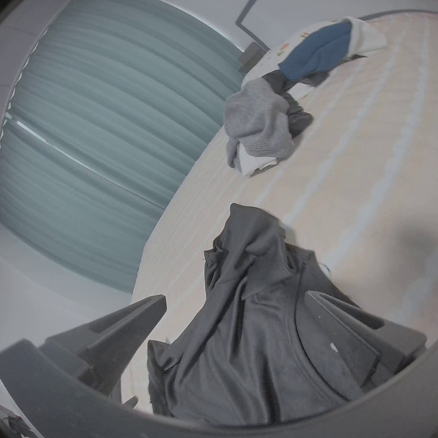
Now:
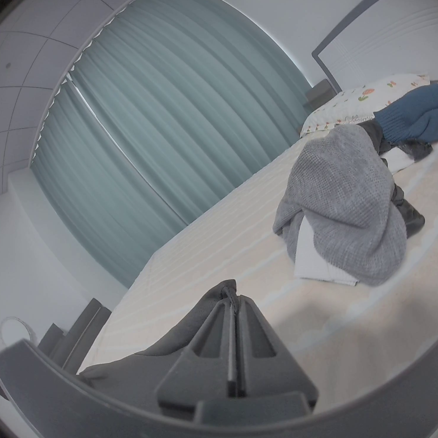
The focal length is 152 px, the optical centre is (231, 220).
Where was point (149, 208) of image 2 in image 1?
[125, 207]
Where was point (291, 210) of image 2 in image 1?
[233, 144]
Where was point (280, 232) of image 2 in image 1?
[233, 165]
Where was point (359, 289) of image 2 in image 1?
[280, 164]
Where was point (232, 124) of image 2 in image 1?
[178, 105]
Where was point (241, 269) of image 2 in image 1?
[214, 198]
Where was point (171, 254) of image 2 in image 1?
[160, 233]
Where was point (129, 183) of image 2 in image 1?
[98, 191]
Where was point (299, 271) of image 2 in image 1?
[244, 172]
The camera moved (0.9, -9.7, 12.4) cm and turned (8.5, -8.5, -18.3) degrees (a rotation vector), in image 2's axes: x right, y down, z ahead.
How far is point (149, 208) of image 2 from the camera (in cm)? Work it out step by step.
In image 1: (125, 207)
Lens distortion: too large to triangulate
Estimated depth ≈ 143.2 cm
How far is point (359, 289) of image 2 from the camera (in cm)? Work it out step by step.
In image 1: (280, 164)
Lens distortion: too large to triangulate
Estimated depth ≈ 12.1 cm
